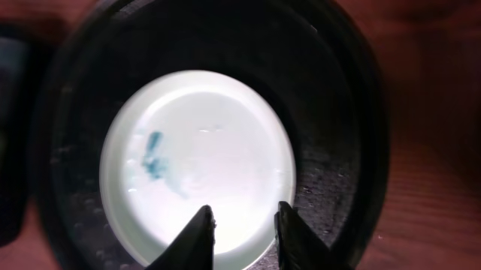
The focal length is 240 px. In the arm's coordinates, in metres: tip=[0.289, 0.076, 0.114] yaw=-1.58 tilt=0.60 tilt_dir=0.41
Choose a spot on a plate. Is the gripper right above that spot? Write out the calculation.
Plate: at (199, 151)
Spot straight below the gripper: (275, 190)
Offset right in the picture ~ -0.071 m
Offset up in the picture ~ 0.034 m
Picture right, in the arm's axes = (cos(yaw), sin(yaw)) = (cos(-1.58), sin(-1.58)) = (-0.009, -1.000)
Picture up, in the arm's axes = (-sin(yaw), cos(yaw)) = (1.000, -0.009)
Move = offset right * picture right + offset up * picture up = -0.071 * (-0.009, -1.000) + 0.034 * (1.000, -0.009) = (0.035, 0.071) m
New position = tip + move = (0.289, 0.076) + (0.035, 0.071) = (0.324, 0.147) m
Distance to move = sqrt(0.035**2 + 0.071**2) = 0.079 m
Lined up (within 0.02 m)? 0.079 >= 0.02, so no
